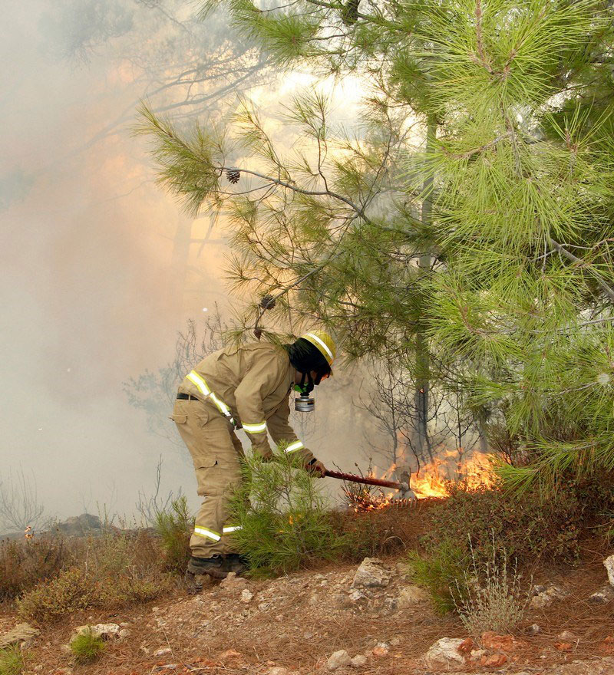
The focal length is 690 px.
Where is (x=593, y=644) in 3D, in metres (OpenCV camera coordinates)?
(1.07, 1.15, 2.60)

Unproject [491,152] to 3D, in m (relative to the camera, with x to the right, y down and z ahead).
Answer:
(0.63, -0.64, 2.38)

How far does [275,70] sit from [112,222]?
237cm

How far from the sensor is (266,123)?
24.8 feet

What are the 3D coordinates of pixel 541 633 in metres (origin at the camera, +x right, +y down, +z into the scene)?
(0.94, 1.19, 2.79)

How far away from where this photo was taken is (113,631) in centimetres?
348

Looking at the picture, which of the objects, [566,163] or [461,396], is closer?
[566,163]

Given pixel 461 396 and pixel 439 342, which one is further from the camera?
pixel 461 396

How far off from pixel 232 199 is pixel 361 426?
10.9 feet

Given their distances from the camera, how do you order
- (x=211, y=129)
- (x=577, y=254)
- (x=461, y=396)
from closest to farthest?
(x=577, y=254) < (x=461, y=396) < (x=211, y=129)

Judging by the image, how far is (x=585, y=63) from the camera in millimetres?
3727

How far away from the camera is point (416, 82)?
438cm

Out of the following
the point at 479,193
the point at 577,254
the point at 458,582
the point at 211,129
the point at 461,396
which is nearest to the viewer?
the point at 479,193

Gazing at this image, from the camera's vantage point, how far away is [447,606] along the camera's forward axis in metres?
3.12

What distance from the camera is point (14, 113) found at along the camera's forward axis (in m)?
7.09

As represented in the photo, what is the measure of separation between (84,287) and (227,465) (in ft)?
11.6

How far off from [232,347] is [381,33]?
7.22ft

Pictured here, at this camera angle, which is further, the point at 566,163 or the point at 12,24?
the point at 12,24

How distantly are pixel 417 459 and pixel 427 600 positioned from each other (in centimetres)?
300

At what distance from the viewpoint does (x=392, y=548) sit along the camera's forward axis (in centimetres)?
417

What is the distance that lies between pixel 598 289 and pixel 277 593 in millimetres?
2347

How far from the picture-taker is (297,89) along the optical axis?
24.1 feet

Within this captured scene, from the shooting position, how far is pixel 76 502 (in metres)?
7.03
